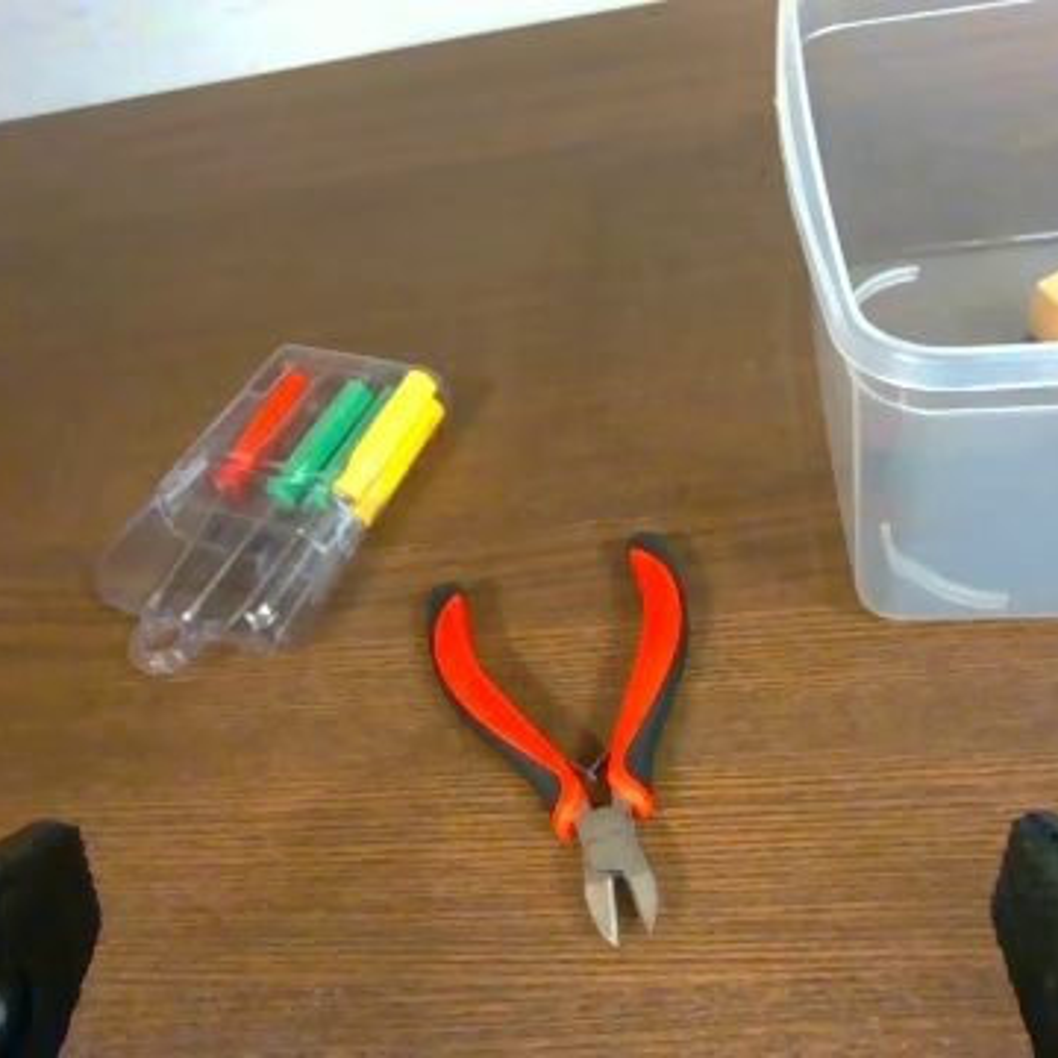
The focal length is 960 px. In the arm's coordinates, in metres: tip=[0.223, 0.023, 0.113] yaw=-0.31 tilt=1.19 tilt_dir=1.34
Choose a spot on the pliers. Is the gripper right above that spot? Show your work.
Pliers: pixel (648, 683)
Spot straight below the gripper: below the picture
Error right in the picture ≈ 0.005 m
Error up in the picture ≈ 0.093 m
Picture right, in the arm's axes = (cos(yaw), sin(yaw)) = (cos(-0.31), sin(-0.31)) = (0.952, -0.305)
Picture up, in the arm's axes = (-sin(yaw), cos(yaw)) = (0.305, 0.952)
Move = error right · picture right + error up · picture up = 0.005 · (0.952, -0.305) + 0.093 · (0.305, 0.952) = (0.033, 0.087) m
Goal = tip + move = (0.223, 0.023) + (0.033, 0.087) = (0.256, 0.110) m
Length of the move = √(0.033² + 0.087²) = 0.093 m
Lined up (within 0.02 m)? 0.093 ≥ 0.02, so no
